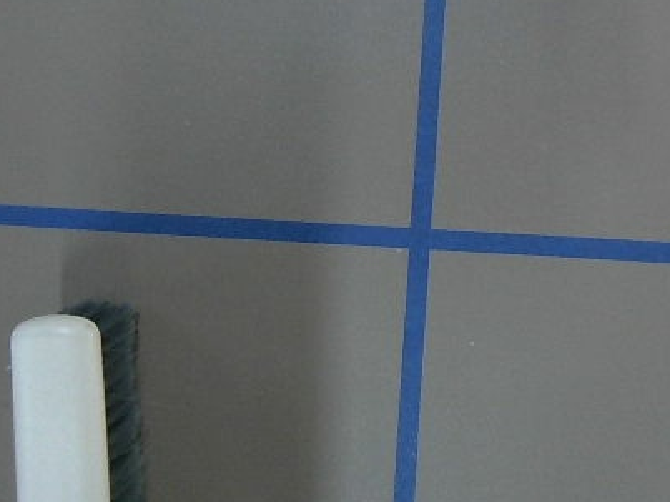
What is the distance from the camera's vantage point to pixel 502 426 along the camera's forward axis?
365 mm

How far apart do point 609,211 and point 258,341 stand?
0.178 metres

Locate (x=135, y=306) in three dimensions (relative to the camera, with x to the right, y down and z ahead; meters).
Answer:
(-0.096, 0.027, 0.381)

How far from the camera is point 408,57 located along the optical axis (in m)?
0.361

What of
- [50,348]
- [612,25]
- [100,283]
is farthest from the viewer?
[100,283]

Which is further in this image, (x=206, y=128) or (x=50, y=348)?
(x=206, y=128)

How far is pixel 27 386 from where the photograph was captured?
1.083 ft

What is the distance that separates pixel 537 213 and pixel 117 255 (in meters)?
0.204

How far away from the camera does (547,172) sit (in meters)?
0.357

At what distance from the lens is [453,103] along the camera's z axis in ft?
1.183

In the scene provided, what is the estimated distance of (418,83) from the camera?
1.186ft

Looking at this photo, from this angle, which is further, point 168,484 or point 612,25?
point 168,484

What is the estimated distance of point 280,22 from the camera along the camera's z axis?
36.7cm

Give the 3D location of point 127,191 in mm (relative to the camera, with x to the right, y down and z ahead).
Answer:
(-100, -29, 379)

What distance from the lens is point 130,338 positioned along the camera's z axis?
381mm

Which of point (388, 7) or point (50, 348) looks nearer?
point (50, 348)

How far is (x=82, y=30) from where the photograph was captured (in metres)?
0.377

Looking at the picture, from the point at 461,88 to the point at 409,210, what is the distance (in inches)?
2.47

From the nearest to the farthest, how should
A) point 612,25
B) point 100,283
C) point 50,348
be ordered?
1. point 50,348
2. point 612,25
3. point 100,283

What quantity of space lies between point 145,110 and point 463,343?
0.189 meters

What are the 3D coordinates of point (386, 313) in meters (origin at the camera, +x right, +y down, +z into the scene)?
(0.025, 0.030, 0.368)

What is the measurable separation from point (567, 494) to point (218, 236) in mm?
206

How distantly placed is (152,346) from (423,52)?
193 millimetres
